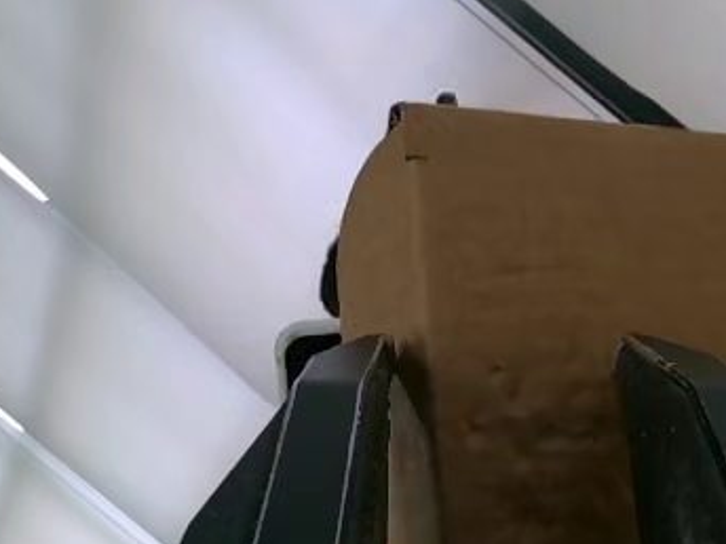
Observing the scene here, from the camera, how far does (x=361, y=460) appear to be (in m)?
0.070

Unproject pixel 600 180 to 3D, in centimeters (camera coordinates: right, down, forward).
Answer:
(3.3, -1.3, 11.3)

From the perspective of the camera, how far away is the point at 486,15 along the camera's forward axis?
99.4 centimetres

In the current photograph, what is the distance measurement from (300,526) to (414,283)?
0.045 meters

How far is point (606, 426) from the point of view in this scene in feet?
0.311

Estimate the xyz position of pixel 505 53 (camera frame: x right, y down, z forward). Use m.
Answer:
(0.176, -0.268, 1.009)

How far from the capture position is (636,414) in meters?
0.086

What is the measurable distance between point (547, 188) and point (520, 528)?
0.151 ft

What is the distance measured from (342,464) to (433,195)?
0.155ft

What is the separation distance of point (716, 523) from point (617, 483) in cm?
2.9

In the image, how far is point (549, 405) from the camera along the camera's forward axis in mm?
96

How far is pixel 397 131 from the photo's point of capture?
112mm

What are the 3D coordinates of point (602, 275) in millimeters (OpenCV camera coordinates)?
(32, 0, 107)

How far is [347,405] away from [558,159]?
5.5 cm

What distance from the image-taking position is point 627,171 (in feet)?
0.377

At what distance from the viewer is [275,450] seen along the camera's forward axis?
73mm

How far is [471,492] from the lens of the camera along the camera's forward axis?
9.0 centimetres

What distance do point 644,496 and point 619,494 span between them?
1.1 centimetres
